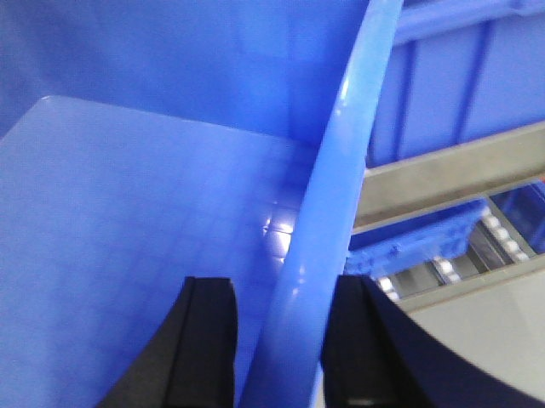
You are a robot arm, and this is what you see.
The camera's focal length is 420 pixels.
<question>How much farther from the viewer is the spot at pixel (220, 131) than the spot at pixel (268, 322)?</question>
<answer>approximately 25.7 cm</answer>
<question>Estimate depth: the spot at pixel (378, 35).</question>
<answer>approximately 20.1 cm</answer>
<question>The ribbed blue bin at (460, 85) is less than 20 cm from camera, true? True or false?</question>
<answer>false</answer>
<question>What depth does the camera see the spot at pixel (205, 89) at?</question>
<answer>approximately 34.2 cm</answer>
<question>Which is further off, the spot at pixel (341, 230) or the spot at pixel (238, 271)?</question>
<answer>the spot at pixel (238, 271)</answer>
<question>Say the depth of the spot at pixel (220, 88).</question>
<answer>approximately 33.6 cm</answer>
<question>Tell me the distance between the ribbed blue bin at (460, 85) and the spot at pixel (268, 322).</question>
<answer>approximately 34.1 cm</answer>
